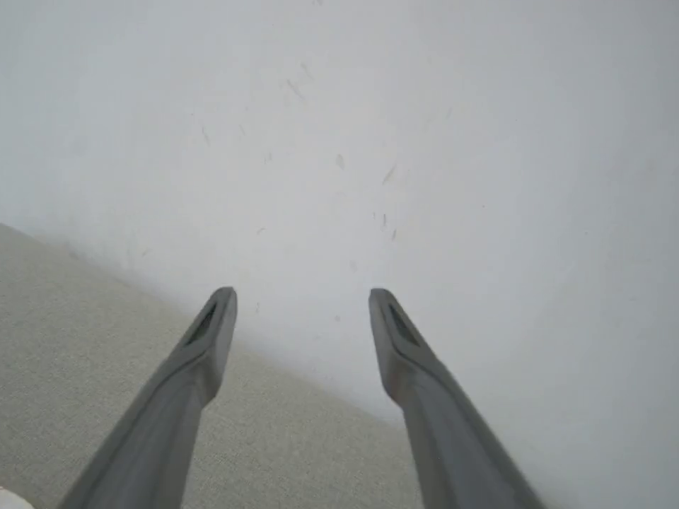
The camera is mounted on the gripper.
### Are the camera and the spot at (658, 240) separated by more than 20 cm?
Yes.

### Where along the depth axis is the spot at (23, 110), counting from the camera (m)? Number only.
0.601

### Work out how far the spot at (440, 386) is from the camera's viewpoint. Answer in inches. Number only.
2.9

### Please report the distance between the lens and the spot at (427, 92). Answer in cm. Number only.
40.1

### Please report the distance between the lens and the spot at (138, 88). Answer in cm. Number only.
51.2

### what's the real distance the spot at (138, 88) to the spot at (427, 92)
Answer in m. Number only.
0.422

